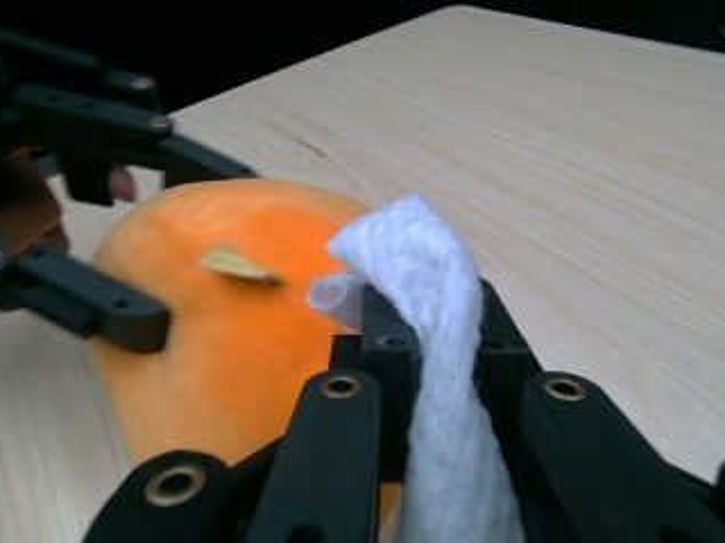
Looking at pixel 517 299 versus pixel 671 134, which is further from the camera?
pixel 671 134

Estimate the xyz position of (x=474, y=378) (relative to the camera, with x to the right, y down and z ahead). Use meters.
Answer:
(0.018, 0.017, 0.077)

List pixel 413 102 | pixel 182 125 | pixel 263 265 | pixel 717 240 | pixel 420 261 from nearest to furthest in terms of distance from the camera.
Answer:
pixel 420 261, pixel 263 265, pixel 717 240, pixel 413 102, pixel 182 125

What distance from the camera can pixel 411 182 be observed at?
1.121 ft

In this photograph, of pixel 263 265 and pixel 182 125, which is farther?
pixel 182 125

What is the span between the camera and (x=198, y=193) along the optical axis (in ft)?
0.461

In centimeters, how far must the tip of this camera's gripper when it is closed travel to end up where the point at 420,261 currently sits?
2.5

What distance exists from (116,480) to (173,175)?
5.16 inches

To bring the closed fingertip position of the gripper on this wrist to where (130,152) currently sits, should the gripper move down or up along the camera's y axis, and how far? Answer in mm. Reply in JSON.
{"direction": "up", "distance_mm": 48}

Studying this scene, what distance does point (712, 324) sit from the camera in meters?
0.219

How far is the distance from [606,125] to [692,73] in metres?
0.117

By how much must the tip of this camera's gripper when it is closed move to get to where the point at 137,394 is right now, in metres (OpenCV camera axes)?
(-0.064, 0.022, 0.004)

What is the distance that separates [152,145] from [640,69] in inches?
16.74

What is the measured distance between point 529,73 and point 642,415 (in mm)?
352

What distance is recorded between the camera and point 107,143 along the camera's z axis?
0.172 meters

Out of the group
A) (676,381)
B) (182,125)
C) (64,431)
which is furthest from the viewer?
(182,125)

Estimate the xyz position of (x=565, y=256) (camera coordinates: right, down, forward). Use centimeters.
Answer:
(11.1, -0.8, 26.6)

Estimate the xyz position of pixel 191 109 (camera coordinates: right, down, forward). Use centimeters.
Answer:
(-17.3, -16.4, 50.2)

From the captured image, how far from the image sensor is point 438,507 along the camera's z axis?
0.066 metres

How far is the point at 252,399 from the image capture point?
10.1 cm

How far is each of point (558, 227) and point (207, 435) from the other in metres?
0.242

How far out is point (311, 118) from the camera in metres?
0.441

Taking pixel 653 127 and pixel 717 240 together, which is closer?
pixel 717 240

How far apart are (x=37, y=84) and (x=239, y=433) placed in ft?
0.499

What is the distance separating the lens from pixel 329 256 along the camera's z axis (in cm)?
11.7

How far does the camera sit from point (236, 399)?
101 millimetres

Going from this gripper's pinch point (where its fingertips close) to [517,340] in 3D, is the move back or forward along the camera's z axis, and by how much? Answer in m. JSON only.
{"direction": "back", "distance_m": 0.034}
